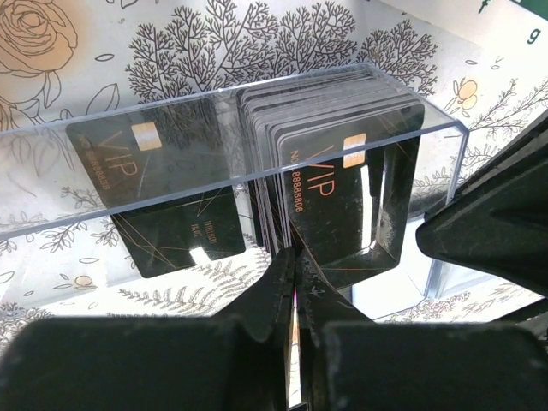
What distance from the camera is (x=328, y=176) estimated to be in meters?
0.130

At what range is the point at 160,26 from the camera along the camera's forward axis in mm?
128

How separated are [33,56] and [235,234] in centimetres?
10.6

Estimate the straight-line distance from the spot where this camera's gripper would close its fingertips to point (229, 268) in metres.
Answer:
0.070

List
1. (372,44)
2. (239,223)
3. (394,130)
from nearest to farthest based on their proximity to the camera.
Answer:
1. (394,130)
2. (372,44)
3. (239,223)

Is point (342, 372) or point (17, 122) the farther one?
point (17, 122)

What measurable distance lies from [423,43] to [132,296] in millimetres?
191

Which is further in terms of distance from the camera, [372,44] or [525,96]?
[525,96]

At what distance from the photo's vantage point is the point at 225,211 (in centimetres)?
17.6

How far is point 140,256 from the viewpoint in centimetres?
18.3

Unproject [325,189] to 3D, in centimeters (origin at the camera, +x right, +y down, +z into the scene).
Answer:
(1.9, -0.6, 13.3)

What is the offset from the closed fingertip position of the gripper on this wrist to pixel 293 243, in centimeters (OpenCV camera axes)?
(-0.1, -0.5, -0.3)

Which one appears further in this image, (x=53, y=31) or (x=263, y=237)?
(x=263, y=237)

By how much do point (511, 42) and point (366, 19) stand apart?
0.252ft

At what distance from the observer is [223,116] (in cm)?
14.3

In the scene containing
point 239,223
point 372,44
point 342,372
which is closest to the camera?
point 342,372

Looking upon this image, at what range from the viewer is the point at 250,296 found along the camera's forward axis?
0.094 meters

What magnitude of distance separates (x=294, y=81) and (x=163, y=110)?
52 millimetres

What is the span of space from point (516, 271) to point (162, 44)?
0.143 meters

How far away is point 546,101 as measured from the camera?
19.2 centimetres

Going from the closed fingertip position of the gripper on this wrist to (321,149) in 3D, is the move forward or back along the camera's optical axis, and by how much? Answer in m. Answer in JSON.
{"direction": "back", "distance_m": 0.031}

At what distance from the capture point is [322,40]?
0.472 feet

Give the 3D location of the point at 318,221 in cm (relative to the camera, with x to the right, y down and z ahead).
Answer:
(1.8, 0.6, 14.2)

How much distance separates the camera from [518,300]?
34.1 centimetres

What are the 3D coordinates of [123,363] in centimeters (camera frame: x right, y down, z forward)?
(-1.3, 1.4, 3.2)

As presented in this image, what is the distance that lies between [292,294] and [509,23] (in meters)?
0.157

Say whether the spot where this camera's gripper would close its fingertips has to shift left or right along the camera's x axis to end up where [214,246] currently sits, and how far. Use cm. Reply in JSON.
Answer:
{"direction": "left", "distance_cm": 3.8}
